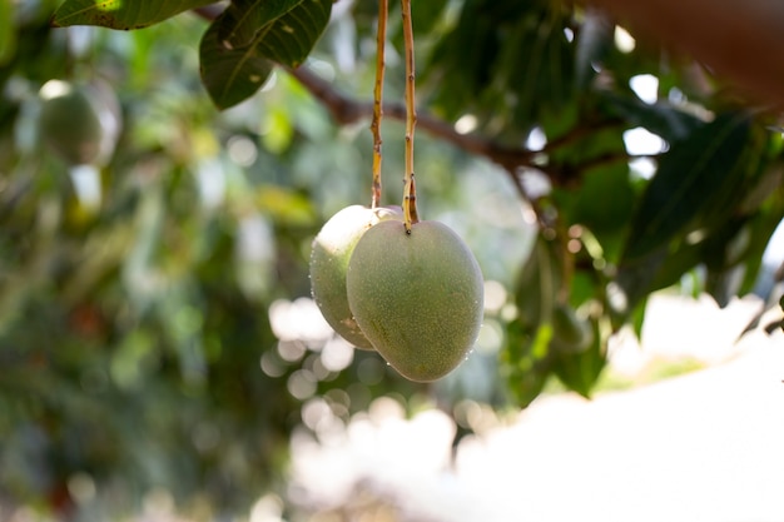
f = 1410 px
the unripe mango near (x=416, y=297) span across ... 8 cm.
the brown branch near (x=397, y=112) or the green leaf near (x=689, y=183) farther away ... The brown branch.
